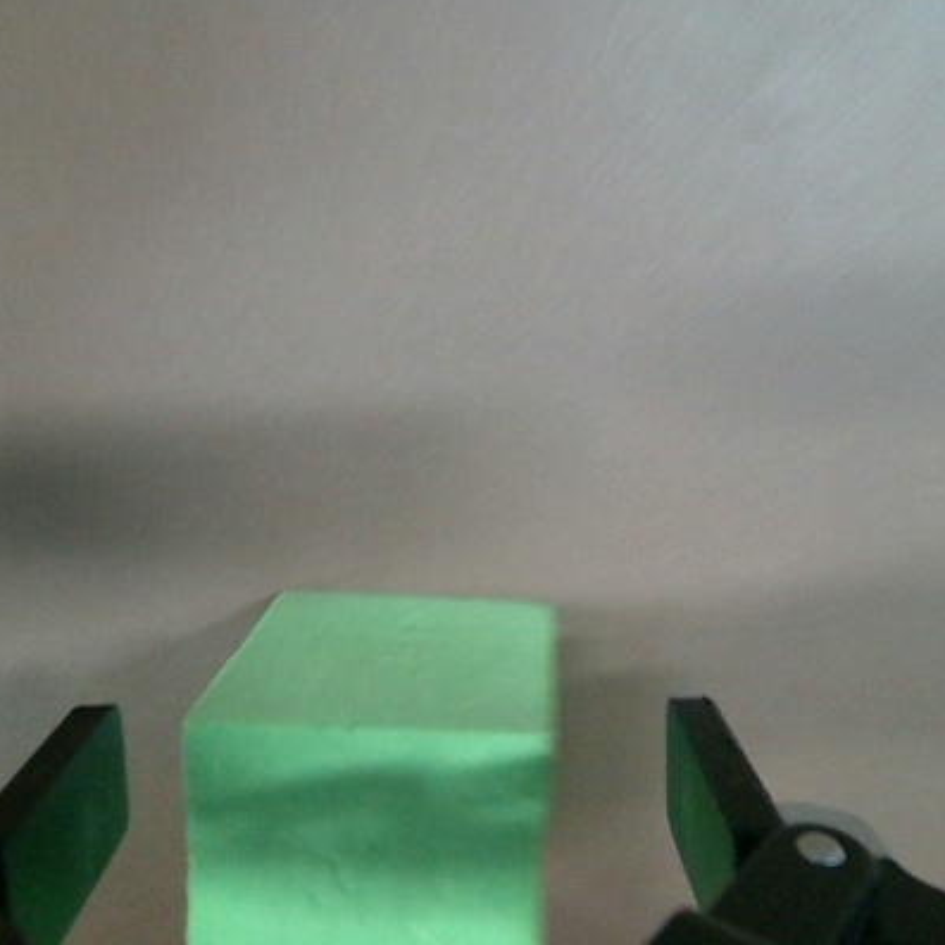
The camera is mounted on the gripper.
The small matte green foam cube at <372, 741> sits 1.8 centimetres from the gripper's fingertips.
